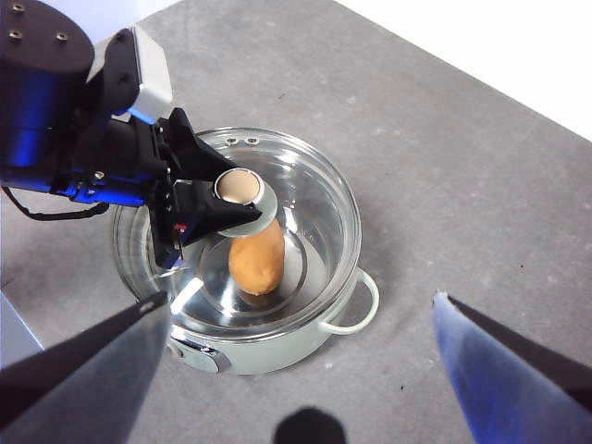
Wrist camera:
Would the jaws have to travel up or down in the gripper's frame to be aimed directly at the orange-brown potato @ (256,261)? down
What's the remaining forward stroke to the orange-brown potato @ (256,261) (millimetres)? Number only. 280
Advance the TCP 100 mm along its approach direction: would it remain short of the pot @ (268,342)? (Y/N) Y
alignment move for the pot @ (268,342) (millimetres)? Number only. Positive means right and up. [-30, -164]
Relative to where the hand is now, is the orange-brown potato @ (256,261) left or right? left
